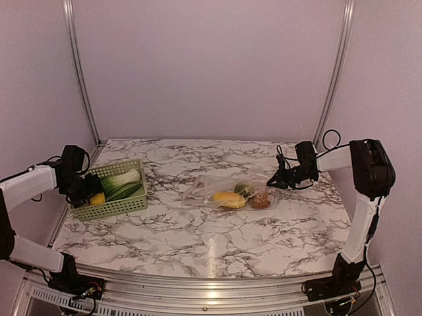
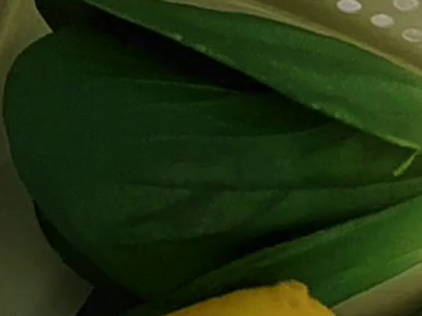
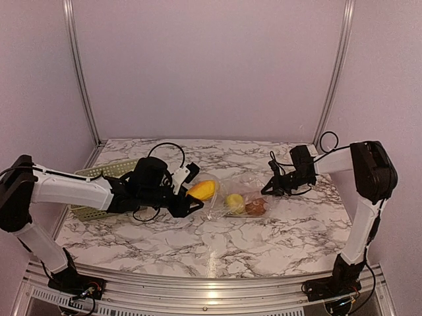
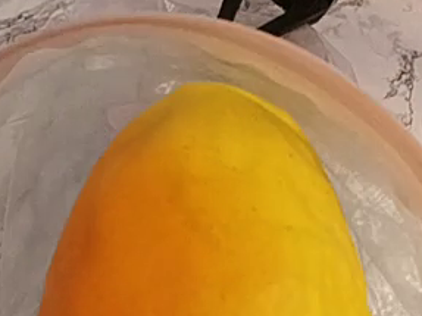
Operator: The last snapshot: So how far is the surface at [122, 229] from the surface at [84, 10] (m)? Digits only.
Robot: 0.349
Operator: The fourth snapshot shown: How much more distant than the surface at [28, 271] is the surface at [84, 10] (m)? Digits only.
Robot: 0.159
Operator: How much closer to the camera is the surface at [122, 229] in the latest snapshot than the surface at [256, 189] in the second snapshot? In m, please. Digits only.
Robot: 0.036
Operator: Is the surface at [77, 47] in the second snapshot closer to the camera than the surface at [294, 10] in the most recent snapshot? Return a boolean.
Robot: True
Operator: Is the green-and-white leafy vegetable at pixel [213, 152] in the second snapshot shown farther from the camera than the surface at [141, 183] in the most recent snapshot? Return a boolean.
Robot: True
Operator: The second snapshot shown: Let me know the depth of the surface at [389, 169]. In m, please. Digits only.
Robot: 0.124
